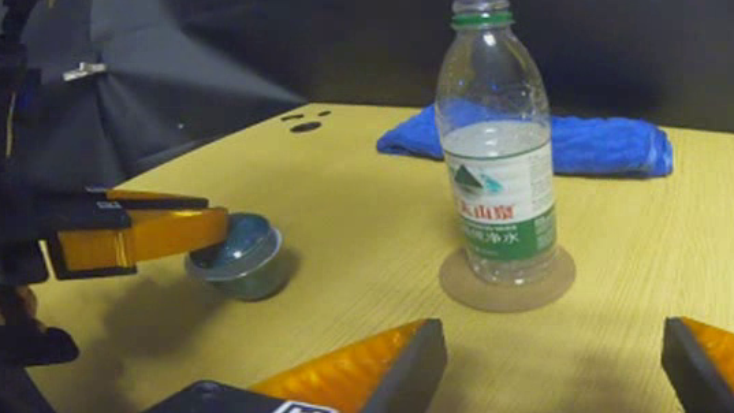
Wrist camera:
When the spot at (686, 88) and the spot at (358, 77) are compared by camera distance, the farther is the spot at (358, 77).
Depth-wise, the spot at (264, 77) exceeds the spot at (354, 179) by 12 inches.
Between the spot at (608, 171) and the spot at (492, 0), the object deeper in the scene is the spot at (608, 171).
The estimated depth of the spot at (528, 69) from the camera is 8 inches.
